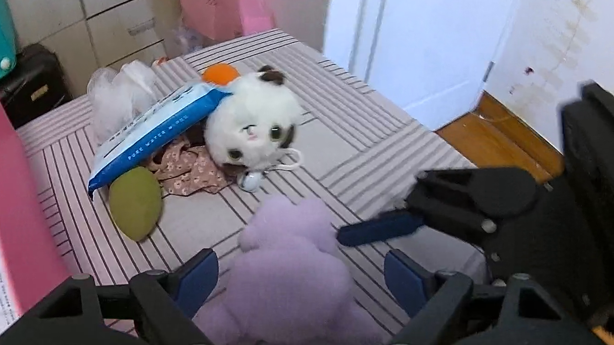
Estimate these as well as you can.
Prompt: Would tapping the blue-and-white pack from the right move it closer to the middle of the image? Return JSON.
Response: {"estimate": "no"}

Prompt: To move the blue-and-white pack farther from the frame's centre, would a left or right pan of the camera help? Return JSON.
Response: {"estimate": "right"}

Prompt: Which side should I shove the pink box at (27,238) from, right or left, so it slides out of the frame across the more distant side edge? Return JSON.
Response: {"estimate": "left"}

